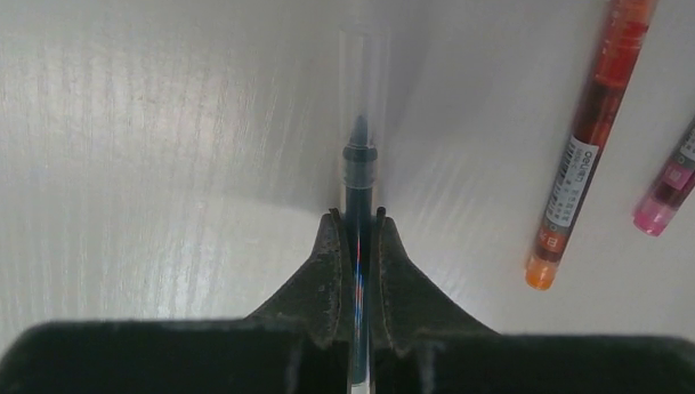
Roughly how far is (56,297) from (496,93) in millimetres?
154

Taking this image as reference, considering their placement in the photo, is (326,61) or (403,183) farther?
(403,183)

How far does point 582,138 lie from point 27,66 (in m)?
0.152

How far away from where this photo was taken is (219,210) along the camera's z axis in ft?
0.500

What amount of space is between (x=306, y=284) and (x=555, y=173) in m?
0.100

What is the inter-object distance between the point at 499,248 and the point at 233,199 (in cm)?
9.1

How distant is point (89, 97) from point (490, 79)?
108 millimetres

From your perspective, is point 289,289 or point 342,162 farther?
point 342,162

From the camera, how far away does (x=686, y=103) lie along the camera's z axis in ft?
0.476

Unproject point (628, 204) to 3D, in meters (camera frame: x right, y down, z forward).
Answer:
(0.097, 0.003, 0.166)

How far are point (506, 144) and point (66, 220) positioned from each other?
5.27 inches

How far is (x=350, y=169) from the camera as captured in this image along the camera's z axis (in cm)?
13.6

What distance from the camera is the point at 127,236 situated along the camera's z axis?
0.509ft

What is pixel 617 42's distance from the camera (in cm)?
12.8

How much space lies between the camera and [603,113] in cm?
13.7

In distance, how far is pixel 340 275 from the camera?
97mm

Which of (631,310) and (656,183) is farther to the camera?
(631,310)

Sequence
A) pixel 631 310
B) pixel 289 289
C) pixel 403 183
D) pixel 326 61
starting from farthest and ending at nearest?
pixel 631 310 > pixel 403 183 > pixel 326 61 > pixel 289 289

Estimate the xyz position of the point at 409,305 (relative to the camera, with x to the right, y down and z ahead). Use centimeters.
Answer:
(1.0, 1.8, 8.1)

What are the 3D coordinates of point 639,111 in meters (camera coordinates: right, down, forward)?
(0.090, -0.026, 0.145)

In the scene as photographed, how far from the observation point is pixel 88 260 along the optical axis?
15.9cm

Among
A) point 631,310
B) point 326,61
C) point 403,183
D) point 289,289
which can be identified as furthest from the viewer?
point 631,310

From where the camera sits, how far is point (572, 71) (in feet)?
0.446
